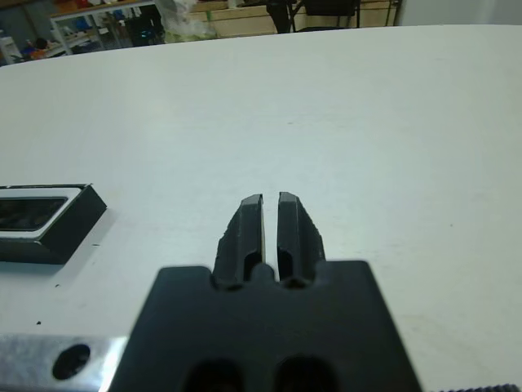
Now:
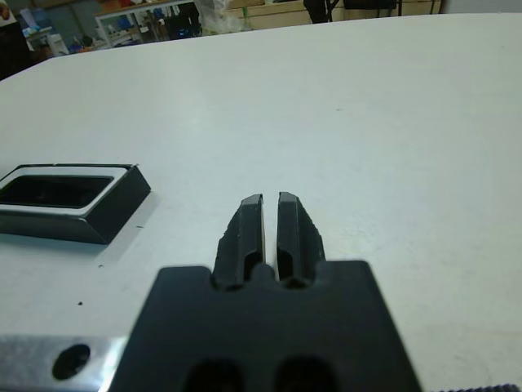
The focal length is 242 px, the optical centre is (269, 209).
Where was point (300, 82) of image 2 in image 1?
[257, 94]
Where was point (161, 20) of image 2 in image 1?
[122, 22]
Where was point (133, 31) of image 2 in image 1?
[91, 32]
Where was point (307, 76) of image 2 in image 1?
[263, 88]
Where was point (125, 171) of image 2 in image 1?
[79, 190]
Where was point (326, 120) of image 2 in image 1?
[279, 133]
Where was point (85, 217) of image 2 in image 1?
[39, 240]
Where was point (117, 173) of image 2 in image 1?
[70, 193]
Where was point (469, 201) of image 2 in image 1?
[394, 206]
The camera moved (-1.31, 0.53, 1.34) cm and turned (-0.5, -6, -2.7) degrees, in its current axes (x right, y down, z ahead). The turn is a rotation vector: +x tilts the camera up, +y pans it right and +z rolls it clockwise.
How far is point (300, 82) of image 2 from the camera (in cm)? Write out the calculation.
Match in image 1: (257, 94)
Lens distortion: small
Without the rotation = (257, 94) rotated by (0.5, 6, 2.7) degrees = (288, 91)
Parallax in x = 288 - 300 = -12 px
Pixels from centre = 288 - 269 = 19 px
Depth = (focal length × move right - pixels from centre × move ahead) / parallax = (242 × (-1.31) - 19 × 1.34) / (-12) = (-317.02 - 25.46) / (-12) = -342.48 / (-12) = 28.5 cm
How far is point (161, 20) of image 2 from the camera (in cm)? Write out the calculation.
Match in image 1: (122, 22)
Lens distortion: small
Without the rotation = (122, 22) rotated by (0.5, 6, 2.7) degrees = (162, 23)
Parallax in y = 23 - 20 = 3 px, too small to triangulate
Estimated depth ≈ 325.1 cm
